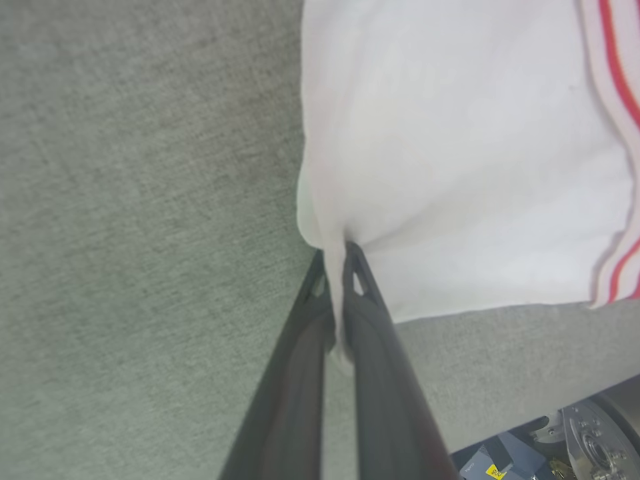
Is it the case that point (38, 402) is closer to the camera than point (159, 137)? True or false? -> False
In this picture, how far from the camera is the white sleeve @ (462, 167)? -> 9.6 cm
Distance of point (351, 269) from the lens? -> 9.4 cm
Give an estimate of the distance between the white sleeve @ (462, 167) and point (159, 137). -> 8.8 cm
Let me know the depth of point (259, 240). -> 10.2 cm
